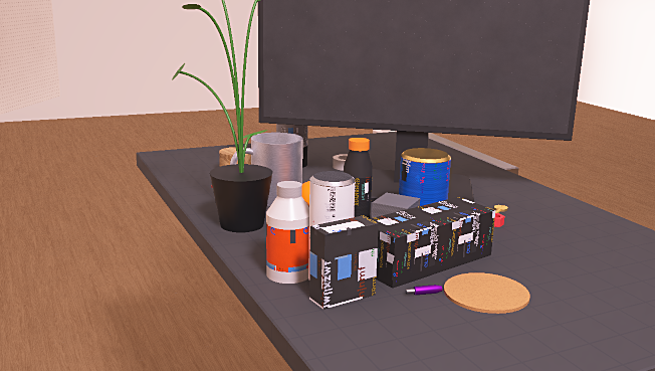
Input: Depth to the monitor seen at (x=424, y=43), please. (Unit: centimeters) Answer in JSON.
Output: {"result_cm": 115}
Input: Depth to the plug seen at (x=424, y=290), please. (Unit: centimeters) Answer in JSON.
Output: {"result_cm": 82}
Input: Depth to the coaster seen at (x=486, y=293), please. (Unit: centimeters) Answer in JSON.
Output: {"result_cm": 83}
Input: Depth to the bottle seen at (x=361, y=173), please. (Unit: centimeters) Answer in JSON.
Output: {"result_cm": 102}
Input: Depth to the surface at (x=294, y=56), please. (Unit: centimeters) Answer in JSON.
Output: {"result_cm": 118}
